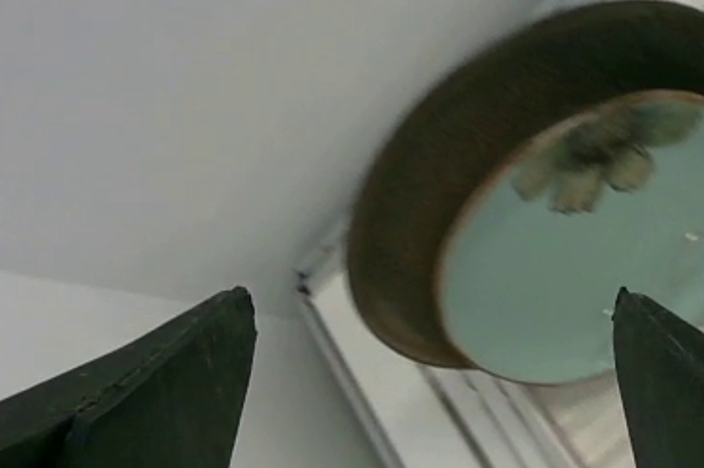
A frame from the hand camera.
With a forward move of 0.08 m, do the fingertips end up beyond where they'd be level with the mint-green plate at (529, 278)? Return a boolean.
false
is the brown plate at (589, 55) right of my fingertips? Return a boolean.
true
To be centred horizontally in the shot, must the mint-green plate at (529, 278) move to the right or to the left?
left
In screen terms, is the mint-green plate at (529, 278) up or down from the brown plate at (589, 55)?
down
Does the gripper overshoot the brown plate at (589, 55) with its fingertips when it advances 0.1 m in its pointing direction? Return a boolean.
false
